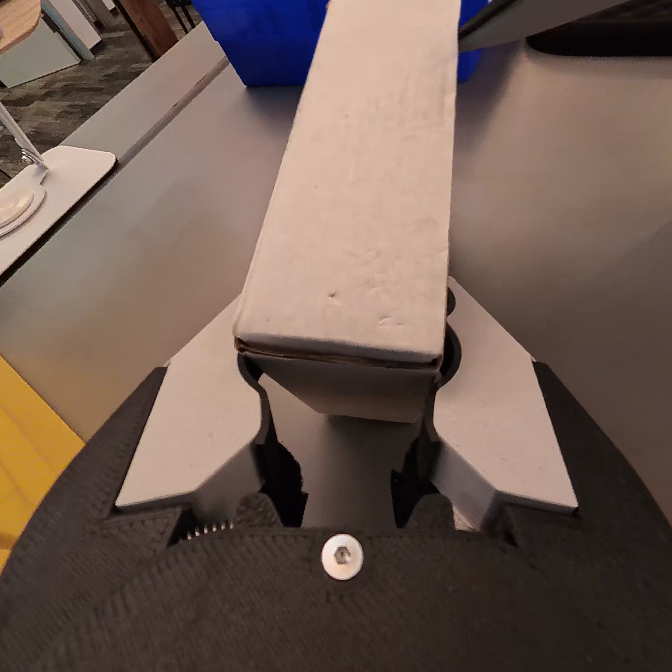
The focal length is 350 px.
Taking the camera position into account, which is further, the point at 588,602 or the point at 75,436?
the point at 75,436

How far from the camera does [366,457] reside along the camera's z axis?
6.91 inches

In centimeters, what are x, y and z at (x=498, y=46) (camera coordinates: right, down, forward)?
(15.1, -26.7, 29.6)

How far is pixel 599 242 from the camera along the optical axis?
0.611 ft

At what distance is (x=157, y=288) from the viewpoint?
281mm

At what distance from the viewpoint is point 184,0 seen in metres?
1.839

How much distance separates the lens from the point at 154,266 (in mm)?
296

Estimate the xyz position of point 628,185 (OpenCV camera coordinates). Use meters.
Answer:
(0.177, -0.091, 0.196)

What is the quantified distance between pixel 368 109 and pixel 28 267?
0.393 meters

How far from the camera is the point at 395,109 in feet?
0.335

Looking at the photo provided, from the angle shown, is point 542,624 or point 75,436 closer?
point 542,624

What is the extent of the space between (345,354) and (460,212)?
0.608ft

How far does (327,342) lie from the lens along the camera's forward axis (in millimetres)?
82

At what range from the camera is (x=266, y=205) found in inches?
11.40

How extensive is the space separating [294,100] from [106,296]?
0.878 ft

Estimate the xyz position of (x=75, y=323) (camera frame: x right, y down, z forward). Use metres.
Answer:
(-0.206, -0.012, 0.290)

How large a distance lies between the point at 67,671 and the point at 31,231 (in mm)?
461

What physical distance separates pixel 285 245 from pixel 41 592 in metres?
0.077

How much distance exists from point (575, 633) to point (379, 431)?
5.33 inches

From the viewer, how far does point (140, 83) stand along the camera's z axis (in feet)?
1.666

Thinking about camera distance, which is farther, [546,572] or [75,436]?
[75,436]

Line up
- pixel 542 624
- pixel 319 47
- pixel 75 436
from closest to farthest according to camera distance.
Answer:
1. pixel 542 624
2. pixel 319 47
3. pixel 75 436

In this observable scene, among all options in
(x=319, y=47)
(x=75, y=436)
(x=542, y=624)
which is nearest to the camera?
(x=542, y=624)
